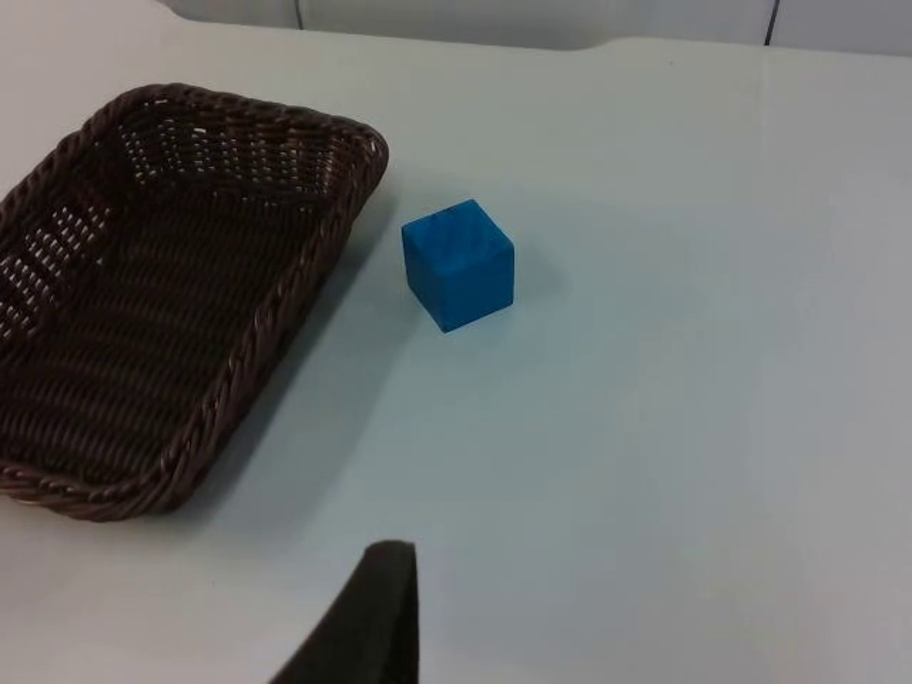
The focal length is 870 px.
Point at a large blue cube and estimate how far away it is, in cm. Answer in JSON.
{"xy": [458, 264], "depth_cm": 47.7}
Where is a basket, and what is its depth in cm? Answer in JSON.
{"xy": [156, 284], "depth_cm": 52.6}
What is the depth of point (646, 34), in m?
0.704
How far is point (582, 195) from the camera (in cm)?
58.8
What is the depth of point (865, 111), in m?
0.639
